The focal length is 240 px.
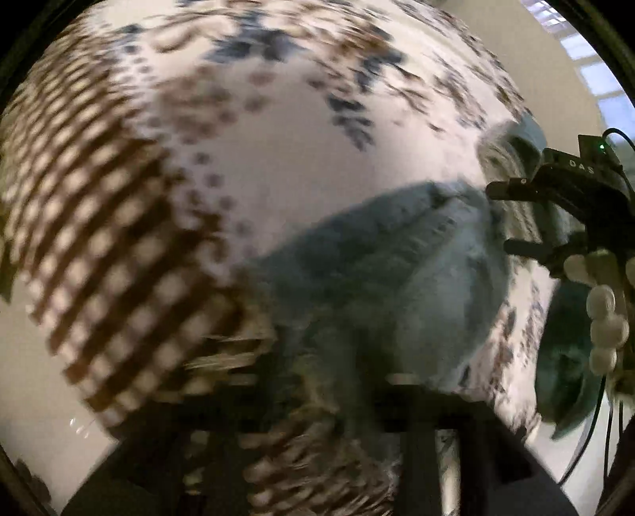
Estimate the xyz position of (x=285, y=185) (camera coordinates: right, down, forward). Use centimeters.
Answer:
(-2.3, -6.0, 16.6)

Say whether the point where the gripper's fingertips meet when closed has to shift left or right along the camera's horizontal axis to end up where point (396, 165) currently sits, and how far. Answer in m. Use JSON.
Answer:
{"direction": "right", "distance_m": 0.078}

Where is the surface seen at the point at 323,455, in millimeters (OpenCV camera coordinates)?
(5, 162, 167)

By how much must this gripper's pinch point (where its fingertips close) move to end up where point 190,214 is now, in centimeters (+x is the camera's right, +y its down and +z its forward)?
(-8.2, -7.0, 0.9)

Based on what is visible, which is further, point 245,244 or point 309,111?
point 309,111

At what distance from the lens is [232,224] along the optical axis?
15.1cm

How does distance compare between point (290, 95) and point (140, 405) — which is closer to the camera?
point (140, 405)

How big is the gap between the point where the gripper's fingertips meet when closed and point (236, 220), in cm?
8.8

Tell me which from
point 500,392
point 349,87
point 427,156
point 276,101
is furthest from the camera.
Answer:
point 500,392

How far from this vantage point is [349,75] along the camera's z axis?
0.665 feet

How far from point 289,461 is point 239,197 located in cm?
21.0

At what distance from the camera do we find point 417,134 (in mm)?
241

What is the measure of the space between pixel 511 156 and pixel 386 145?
0.33 meters

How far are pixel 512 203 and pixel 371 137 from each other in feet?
1.25

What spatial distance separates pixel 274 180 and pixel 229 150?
40mm

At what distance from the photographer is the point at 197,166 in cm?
14.0

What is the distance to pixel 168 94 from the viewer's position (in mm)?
128

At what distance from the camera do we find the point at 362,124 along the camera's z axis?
204mm

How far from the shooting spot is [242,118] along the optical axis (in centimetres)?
15.2

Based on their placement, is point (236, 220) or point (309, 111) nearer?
point (236, 220)

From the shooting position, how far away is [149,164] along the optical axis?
0.413ft

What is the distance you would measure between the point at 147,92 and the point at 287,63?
0.435ft

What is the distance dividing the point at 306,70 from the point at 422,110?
16.8 centimetres

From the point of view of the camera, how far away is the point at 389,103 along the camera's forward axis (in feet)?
0.74

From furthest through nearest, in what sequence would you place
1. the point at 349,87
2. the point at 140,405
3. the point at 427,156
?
the point at 427,156
the point at 349,87
the point at 140,405

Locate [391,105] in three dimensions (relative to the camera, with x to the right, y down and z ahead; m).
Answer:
(0.084, -0.188, 0.226)

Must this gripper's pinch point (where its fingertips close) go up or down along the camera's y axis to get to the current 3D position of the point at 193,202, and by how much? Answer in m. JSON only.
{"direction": "up", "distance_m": 0.078}
